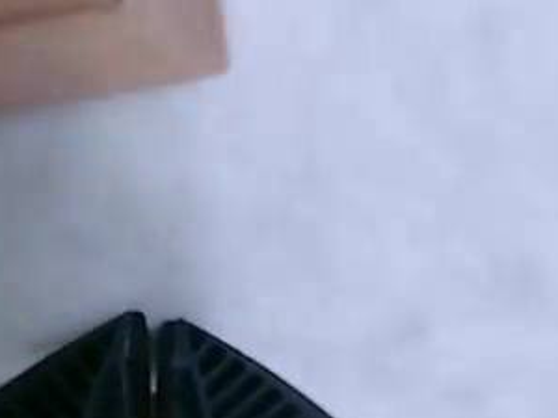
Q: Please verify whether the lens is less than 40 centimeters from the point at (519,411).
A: yes
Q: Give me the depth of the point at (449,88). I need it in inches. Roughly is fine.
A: Depth: 5 inches.
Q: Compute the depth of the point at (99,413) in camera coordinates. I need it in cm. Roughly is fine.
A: 11 centimeters from the camera.
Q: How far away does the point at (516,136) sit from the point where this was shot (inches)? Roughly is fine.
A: It's 5 inches away.
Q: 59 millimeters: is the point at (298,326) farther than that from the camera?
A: yes
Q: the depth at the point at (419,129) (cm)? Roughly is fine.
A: Depth: 12 centimeters.
